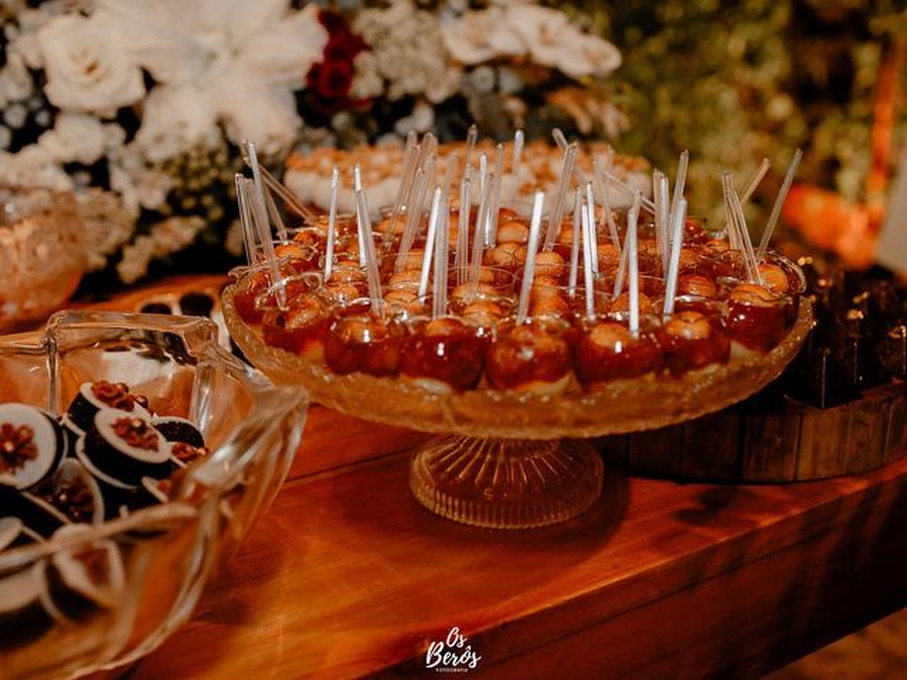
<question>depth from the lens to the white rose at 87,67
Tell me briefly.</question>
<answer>115.2 cm, roughly.</answer>
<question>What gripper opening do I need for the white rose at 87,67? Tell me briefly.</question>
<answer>Just about 8.8 cm.</answer>
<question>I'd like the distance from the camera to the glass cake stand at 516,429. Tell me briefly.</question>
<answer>Its depth is about 71.0 cm.</answer>
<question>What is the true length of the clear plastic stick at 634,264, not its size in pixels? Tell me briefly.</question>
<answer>Roughly 7.2 cm.</answer>
